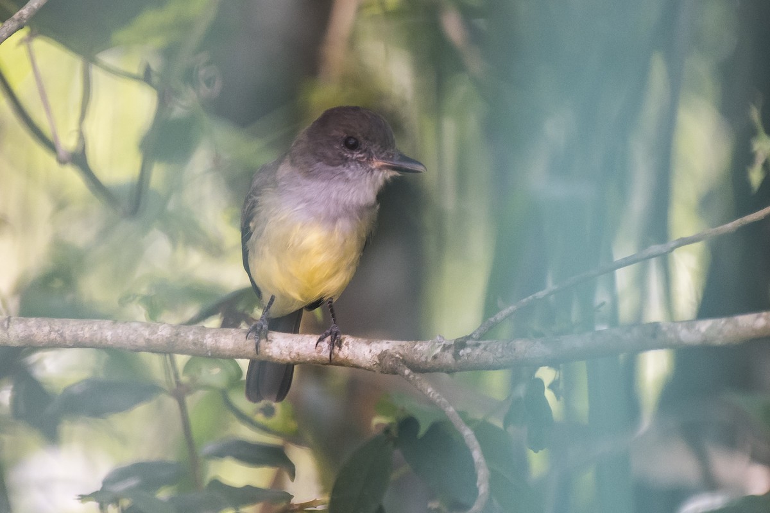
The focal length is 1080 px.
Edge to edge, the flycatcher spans 0.06 meters.
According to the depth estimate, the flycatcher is 0.48 meters from the camera.
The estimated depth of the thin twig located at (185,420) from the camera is 0.49 meters.
